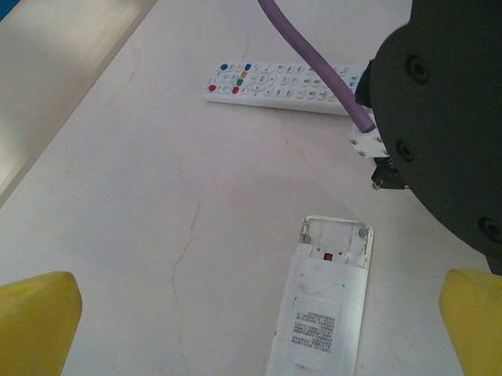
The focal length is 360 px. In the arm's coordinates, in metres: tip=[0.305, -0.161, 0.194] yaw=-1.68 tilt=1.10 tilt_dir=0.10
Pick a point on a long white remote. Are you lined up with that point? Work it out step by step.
Long white remote: at (262, 84)
Where the gripper would land if it went straight down: (368, 356)
Error right in the image ~ -0.055 m
Error up in the image ~ 0.239 m
Image right, in the arm's axes = (cos(yaw), sin(yaw)) = (cos(-1.68), sin(-1.68)) = (-0.109, -0.994)
Image up, in the arm's axes = (-sin(yaw), cos(yaw)) = (0.994, -0.109)
Move = error right * image right + error up * image up = -0.055 * (-0.109, -0.994) + 0.239 * (0.994, -0.109) = (0.244, 0.029) m
Target = tip + move = (0.305, -0.161) + (0.244, 0.029) = (0.549, -0.132) m
Length of the move = sqrt(0.244**2 + 0.029**2) = 0.246 m
Lined up (within 0.02 m)? 0.246 >= 0.02, so no
